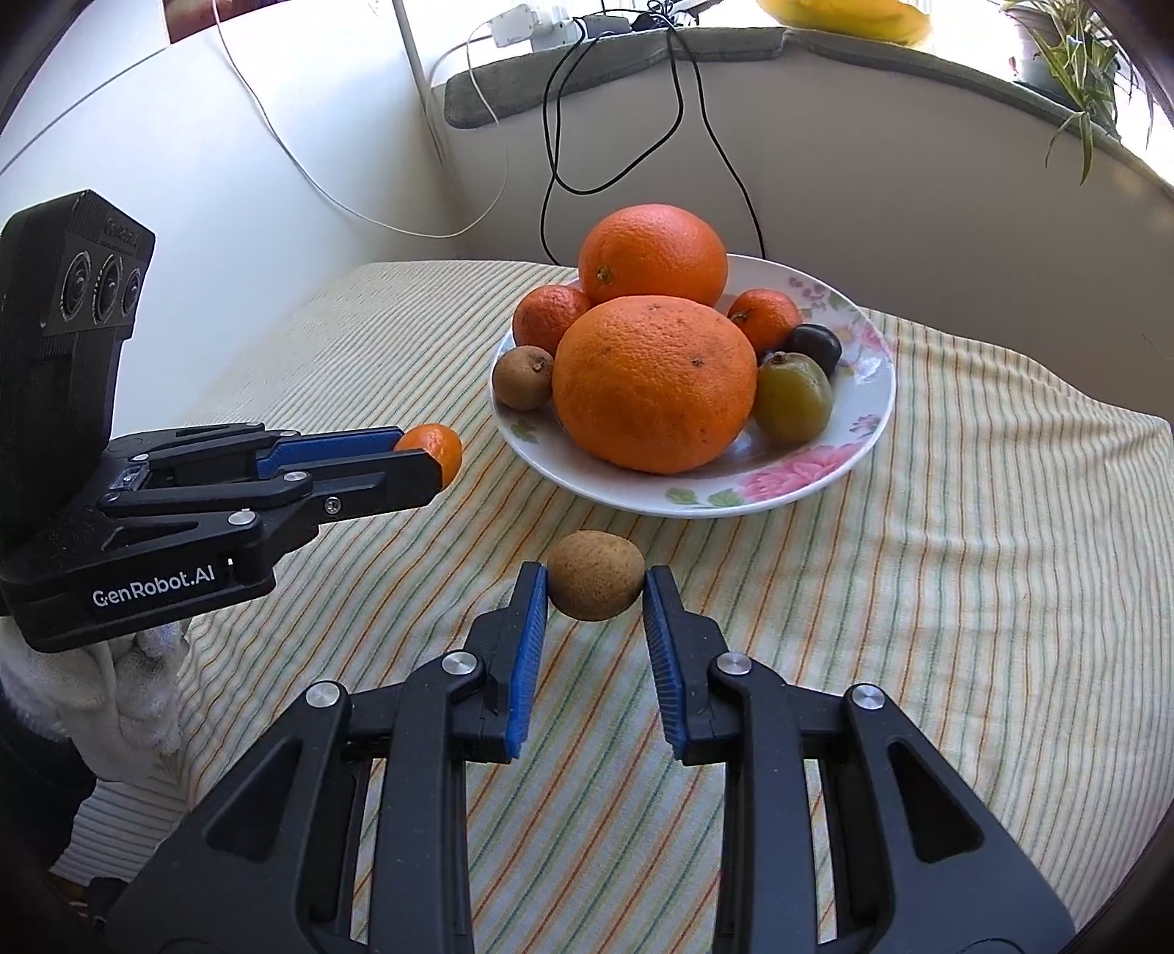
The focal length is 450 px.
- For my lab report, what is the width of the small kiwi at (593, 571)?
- Approximately 2.4 cm.
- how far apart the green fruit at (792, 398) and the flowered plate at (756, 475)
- Approximately 3.1 cm.
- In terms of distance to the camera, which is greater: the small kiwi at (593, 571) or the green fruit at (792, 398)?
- The green fruit.
